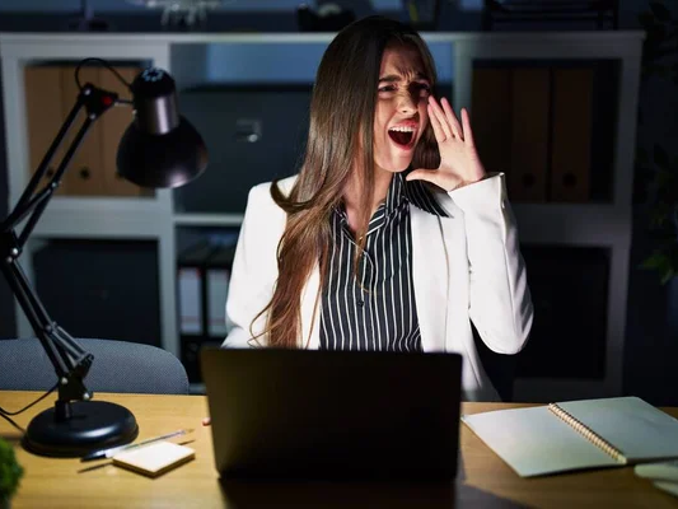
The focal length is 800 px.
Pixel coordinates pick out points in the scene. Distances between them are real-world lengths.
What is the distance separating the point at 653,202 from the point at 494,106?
71cm

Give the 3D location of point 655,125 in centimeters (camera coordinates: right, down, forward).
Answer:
(101, -41, 258)

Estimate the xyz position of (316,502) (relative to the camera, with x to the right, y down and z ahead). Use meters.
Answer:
(-0.03, 0.30, 0.98)

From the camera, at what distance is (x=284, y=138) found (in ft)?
7.90

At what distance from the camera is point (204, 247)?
2.67 metres

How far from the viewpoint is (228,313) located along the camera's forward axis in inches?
68.7

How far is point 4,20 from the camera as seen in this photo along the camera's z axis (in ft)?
8.99

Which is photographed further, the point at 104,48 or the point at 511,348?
the point at 104,48

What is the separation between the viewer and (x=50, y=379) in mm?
1459

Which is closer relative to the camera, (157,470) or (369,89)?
(157,470)

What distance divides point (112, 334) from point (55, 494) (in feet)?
5.21

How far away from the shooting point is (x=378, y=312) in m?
1.69

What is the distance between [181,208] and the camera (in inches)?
99.1

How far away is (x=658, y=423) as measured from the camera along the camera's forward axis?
1211 mm

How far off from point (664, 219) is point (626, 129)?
280 mm

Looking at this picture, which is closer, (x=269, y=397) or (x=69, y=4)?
(x=269, y=397)

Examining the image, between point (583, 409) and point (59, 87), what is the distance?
1831mm

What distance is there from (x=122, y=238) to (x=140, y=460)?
5.09 feet

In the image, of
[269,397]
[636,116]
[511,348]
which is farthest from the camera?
[636,116]

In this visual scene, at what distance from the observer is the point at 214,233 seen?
2812 mm

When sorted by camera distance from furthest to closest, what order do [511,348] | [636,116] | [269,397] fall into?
[636,116]
[511,348]
[269,397]

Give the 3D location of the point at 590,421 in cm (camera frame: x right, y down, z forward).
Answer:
(38, 25, 120)

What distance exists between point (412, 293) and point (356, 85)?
449mm
